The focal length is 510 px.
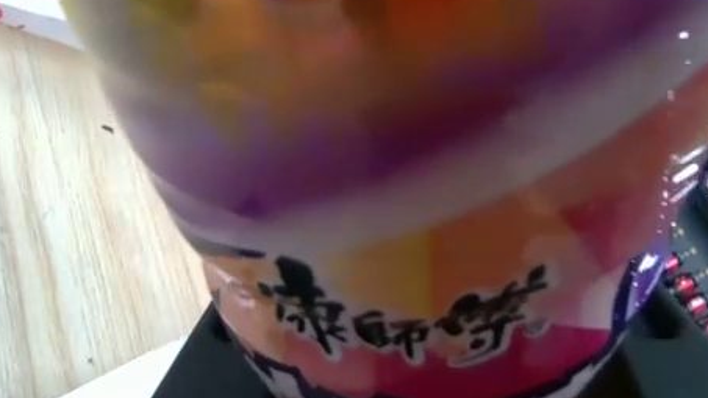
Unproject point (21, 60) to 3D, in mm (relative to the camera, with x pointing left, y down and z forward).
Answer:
(146, -61, 233)

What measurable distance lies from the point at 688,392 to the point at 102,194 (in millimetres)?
227

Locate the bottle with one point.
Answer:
[424,192]

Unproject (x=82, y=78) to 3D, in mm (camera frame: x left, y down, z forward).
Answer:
(135, -60, 263)

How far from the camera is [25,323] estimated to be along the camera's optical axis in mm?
166

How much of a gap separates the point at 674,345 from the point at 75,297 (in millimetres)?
187

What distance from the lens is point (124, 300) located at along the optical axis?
205 mm

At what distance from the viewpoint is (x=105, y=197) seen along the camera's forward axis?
22.9cm

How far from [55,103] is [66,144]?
0.077 ft

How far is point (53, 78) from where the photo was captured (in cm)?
24.5

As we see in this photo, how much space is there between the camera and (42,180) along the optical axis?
0.674 feet

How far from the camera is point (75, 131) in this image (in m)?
0.237

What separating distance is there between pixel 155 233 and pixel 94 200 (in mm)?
31

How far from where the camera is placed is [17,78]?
0.741 feet

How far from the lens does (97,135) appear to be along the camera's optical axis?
249mm
